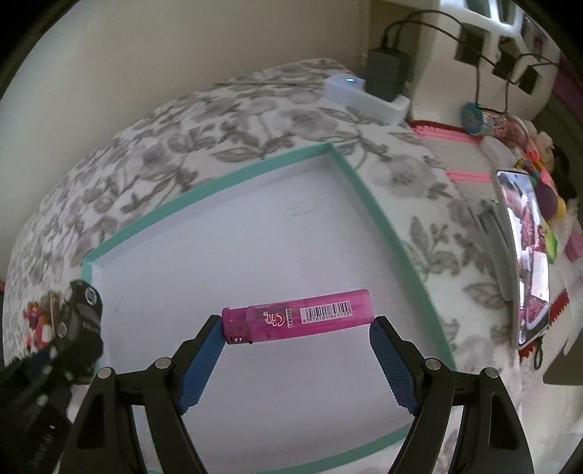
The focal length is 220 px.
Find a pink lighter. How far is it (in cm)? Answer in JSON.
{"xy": [296, 316], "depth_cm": 10.8}
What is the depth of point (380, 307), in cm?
15.3
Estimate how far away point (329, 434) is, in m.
0.123
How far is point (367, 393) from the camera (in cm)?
13.2
